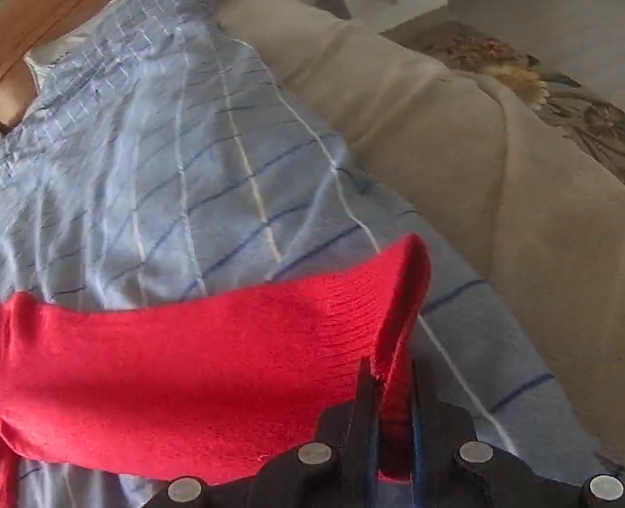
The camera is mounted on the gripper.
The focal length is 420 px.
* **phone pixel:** not in this picture
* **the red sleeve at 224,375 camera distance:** 18.5 centimeters
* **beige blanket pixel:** 558,218
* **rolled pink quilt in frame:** N
